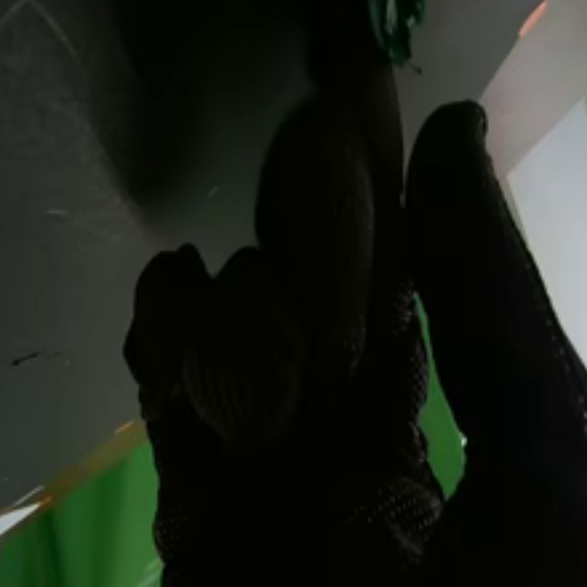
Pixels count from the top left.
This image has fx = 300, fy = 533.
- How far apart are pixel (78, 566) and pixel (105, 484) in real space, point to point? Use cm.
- ~18.3 centimetres
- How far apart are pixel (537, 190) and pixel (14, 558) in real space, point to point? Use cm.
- ~303.7 centimetres
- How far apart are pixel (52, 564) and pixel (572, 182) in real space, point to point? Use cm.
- ~317.8 centimetres
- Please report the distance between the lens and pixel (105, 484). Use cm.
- ~121.4 centimetres
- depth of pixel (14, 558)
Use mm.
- ~1131 millimetres
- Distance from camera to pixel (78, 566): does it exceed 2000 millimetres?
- Nope
